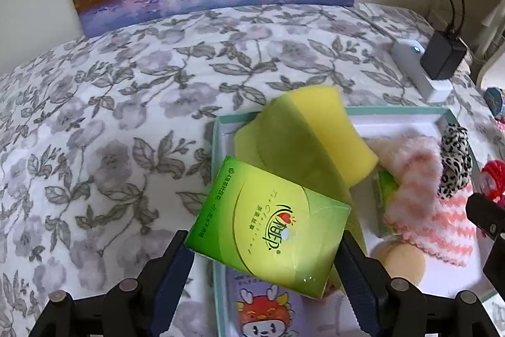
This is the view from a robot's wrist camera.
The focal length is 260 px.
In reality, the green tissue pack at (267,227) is 44 mm wide.
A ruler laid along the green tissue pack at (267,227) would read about 62 mm.
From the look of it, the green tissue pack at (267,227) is 105 mm from the camera.
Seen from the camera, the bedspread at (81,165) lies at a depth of 270 mm.
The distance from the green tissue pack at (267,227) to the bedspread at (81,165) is 289 mm.
